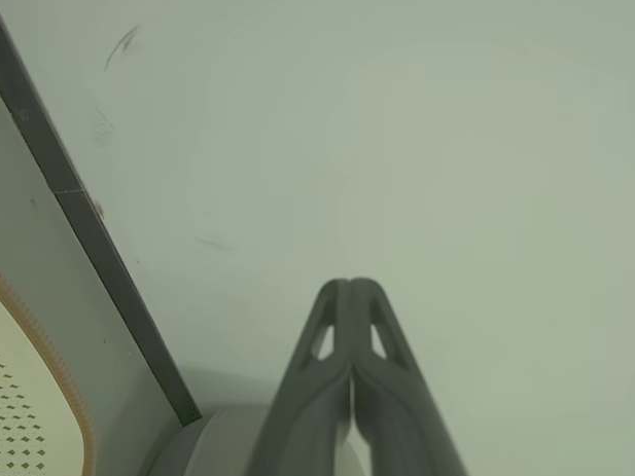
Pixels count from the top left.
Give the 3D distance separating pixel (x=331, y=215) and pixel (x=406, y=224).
8.8 centimetres
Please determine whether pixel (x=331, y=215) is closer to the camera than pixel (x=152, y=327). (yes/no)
Yes
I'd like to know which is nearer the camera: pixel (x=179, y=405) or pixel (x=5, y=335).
Pixel (x=5, y=335)
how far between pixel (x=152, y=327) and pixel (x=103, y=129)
32.3 centimetres
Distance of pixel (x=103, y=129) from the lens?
58.3 centimetres
